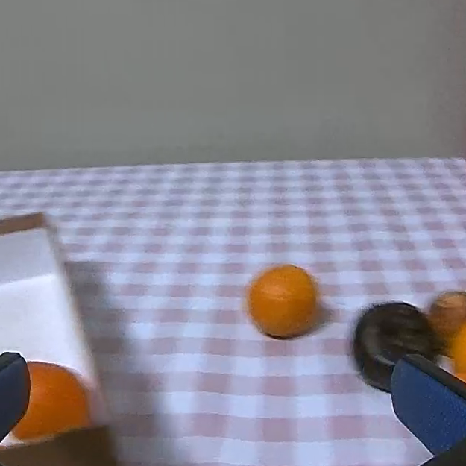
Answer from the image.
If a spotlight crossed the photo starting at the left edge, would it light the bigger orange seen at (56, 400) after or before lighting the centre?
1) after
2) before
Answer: 2
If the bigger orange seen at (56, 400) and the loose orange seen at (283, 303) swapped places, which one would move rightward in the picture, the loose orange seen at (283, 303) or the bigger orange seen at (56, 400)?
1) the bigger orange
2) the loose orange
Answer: 1
